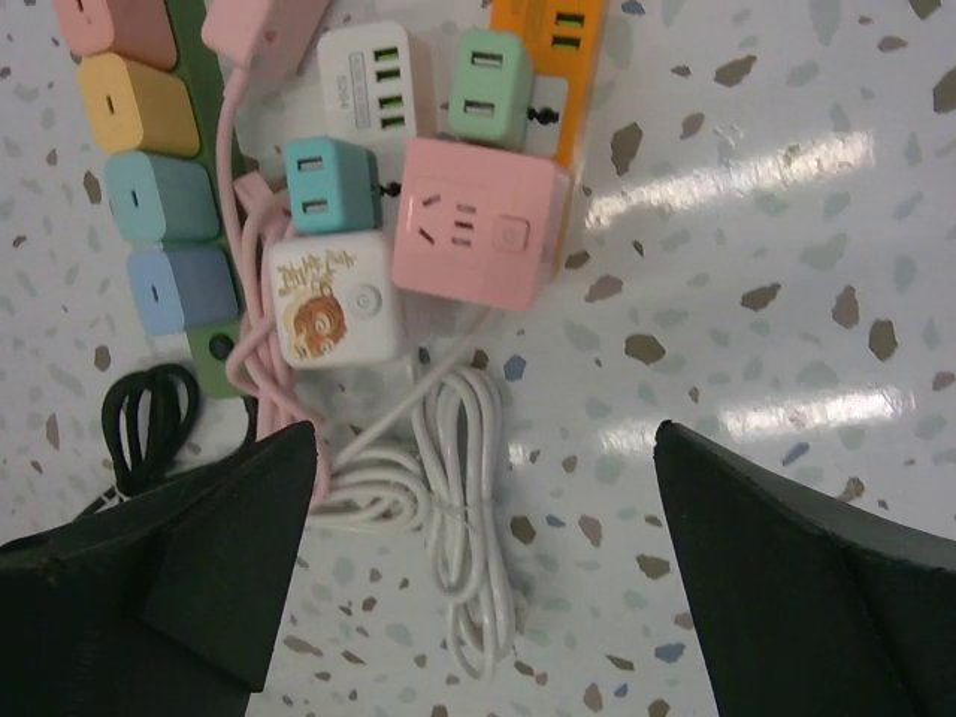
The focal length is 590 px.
Give the teal plug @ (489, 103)'s coordinates in the camera frame, in cm, with axes x right, y down, z forward.
=> (0.0, -10.3, 22.8)
